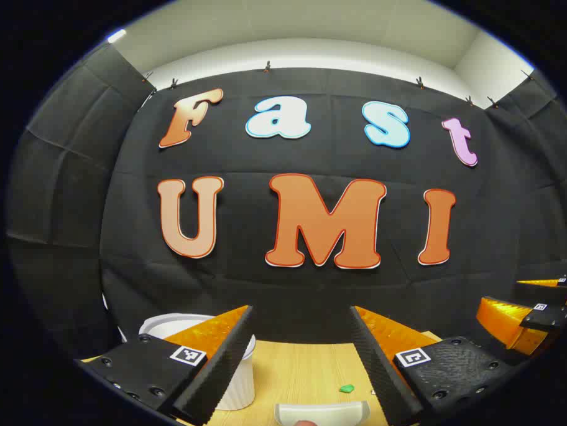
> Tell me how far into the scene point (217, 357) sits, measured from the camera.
about 6.4 cm
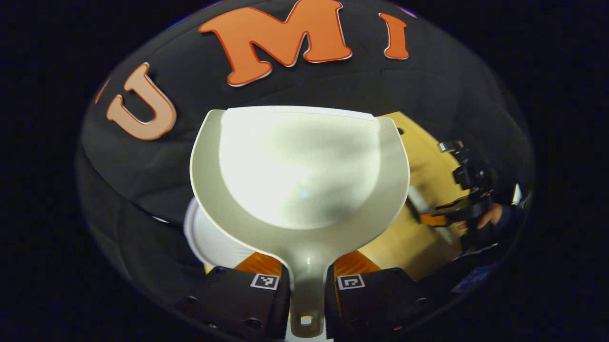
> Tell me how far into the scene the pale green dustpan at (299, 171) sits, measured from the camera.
about 15.5 cm
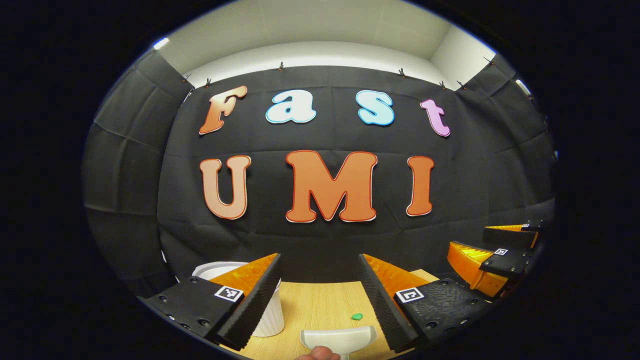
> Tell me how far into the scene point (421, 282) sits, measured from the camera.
about 6.8 cm
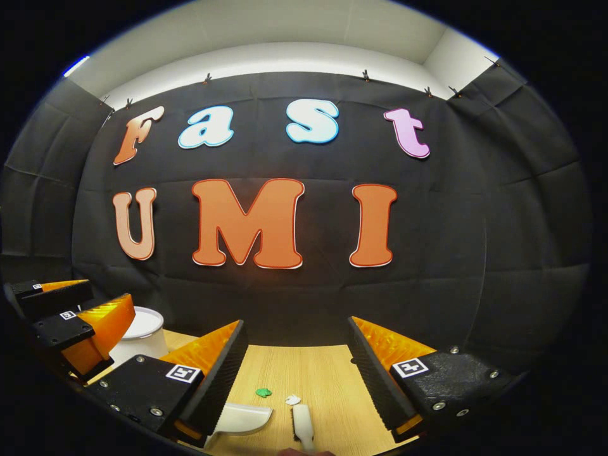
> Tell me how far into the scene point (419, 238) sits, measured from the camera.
about 62.3 cm
